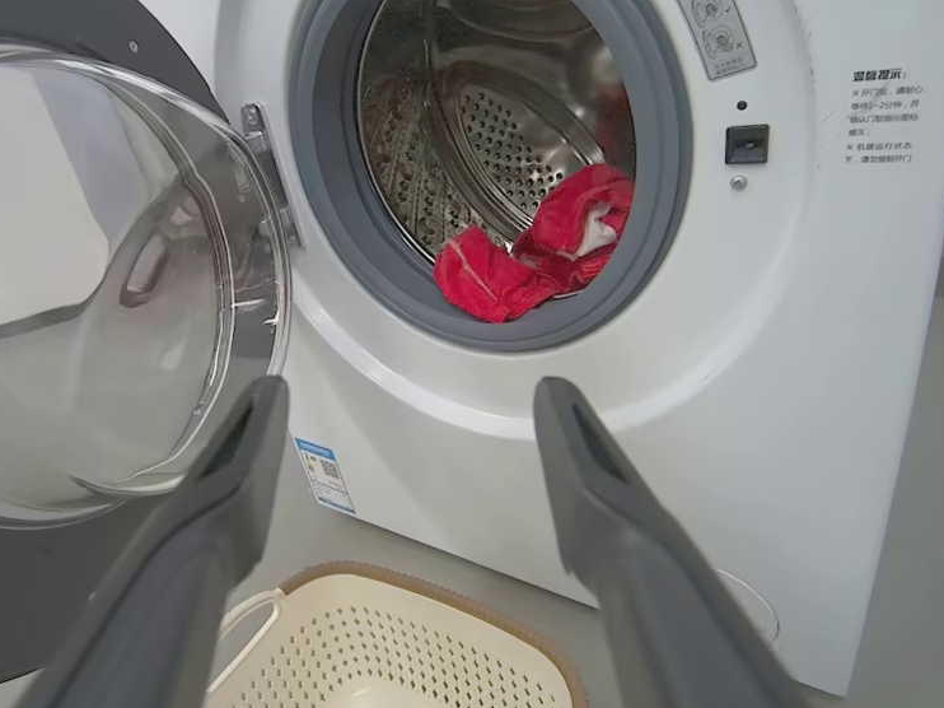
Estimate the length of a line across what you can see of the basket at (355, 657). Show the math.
Real span ≈ 25.2 cm
Opposite edges: (234, 657), (562, 657)
Apparent span = 562 - 234 = 328 px
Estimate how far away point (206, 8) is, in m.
0.502
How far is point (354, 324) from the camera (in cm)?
60.7
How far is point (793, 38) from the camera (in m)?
0.302
